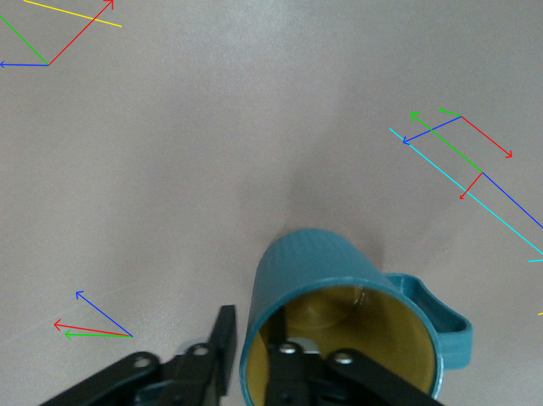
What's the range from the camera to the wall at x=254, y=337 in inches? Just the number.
5.3
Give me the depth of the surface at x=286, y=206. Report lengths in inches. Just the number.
8.7
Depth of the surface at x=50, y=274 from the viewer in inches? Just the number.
9.0
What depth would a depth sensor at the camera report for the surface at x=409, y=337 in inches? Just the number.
6.3
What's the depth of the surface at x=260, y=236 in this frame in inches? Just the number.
8.8
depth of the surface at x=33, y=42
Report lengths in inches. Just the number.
8.0
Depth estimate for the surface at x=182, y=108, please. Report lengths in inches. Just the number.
8.3
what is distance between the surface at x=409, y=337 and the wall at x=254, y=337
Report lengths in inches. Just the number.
3.2
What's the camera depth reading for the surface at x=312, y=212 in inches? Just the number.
8.7
